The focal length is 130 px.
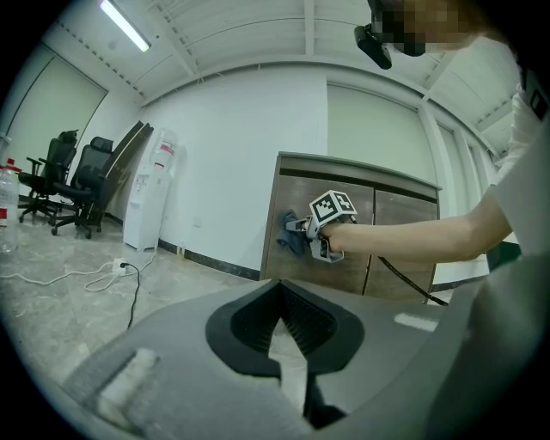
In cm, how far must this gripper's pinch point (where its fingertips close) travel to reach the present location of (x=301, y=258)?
32.4

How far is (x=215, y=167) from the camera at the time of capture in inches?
43.44

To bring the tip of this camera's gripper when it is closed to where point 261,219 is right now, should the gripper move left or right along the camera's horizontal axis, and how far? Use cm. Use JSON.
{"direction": "left", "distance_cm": 11.9}

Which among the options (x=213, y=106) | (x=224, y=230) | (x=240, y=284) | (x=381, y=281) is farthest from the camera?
(x=213, y=106)

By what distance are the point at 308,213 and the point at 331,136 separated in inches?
47.88

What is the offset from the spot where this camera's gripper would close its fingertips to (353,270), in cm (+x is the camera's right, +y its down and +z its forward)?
(25.9, 12.5, 27.8)

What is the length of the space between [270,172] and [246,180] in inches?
8.37

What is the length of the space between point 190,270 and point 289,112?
168.7 centimetres

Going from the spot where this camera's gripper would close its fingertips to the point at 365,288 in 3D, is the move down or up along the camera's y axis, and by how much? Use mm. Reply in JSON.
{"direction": "down", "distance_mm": 195}

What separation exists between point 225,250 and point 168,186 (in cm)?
96.2

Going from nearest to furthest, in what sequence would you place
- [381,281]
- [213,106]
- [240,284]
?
[381,281] → [240,284] → [213,106]

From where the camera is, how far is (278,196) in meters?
0.442

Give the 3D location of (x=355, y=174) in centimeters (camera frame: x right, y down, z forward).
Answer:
(28.9, -16.0, 41.4)

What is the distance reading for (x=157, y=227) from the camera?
1061 mm

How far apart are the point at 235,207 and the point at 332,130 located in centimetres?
127.9

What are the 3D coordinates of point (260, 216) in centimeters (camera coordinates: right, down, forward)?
(-11.8, -1.3, 100.1)

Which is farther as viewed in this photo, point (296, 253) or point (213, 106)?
point (213, 106)

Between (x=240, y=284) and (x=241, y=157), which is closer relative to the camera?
(x=240, y=284)

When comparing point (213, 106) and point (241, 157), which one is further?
point (213, 106)

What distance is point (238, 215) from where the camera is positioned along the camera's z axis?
40.46 inches

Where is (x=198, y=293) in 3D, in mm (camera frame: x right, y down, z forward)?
(-440, 429, 613)

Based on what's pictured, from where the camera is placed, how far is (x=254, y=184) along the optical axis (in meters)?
1.034

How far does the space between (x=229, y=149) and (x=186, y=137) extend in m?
0.700

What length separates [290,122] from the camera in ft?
3.455

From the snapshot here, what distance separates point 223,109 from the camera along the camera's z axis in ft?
3.858

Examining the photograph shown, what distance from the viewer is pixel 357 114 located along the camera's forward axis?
1117mm

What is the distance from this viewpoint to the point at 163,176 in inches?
40.71
